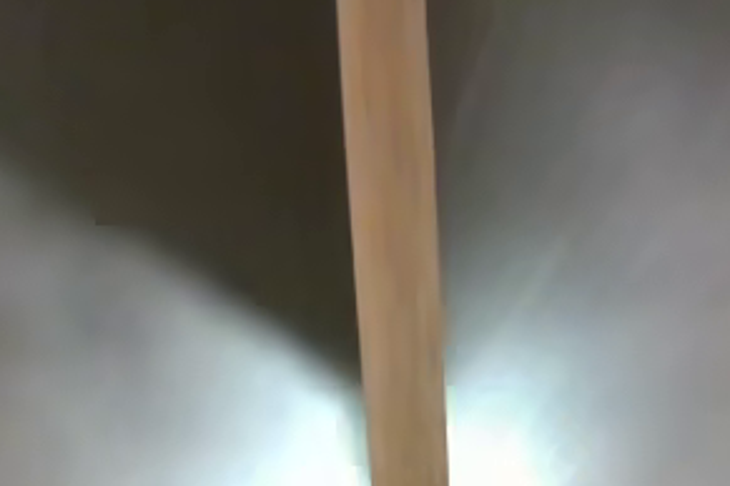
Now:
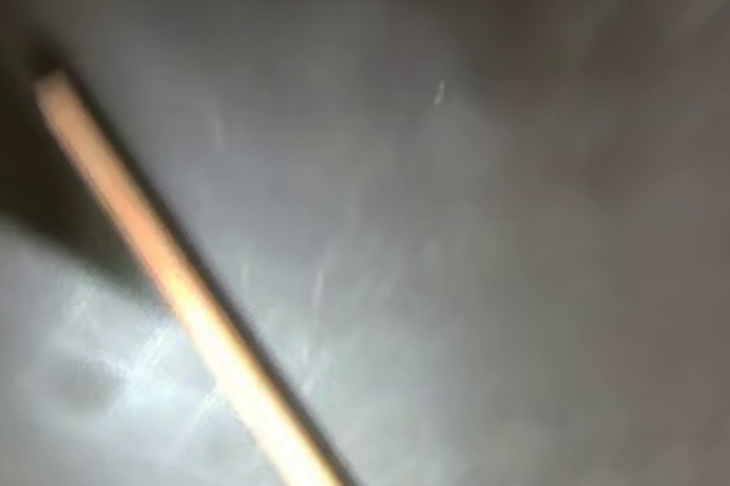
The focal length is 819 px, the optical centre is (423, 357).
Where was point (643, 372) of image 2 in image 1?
out of view
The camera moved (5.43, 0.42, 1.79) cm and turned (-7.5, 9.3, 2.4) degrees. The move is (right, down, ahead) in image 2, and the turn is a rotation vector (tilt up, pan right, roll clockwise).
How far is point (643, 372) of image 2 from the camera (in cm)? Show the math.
In image 1: out of view, so can't triangulate
Estimated depth: about 15.7 cm
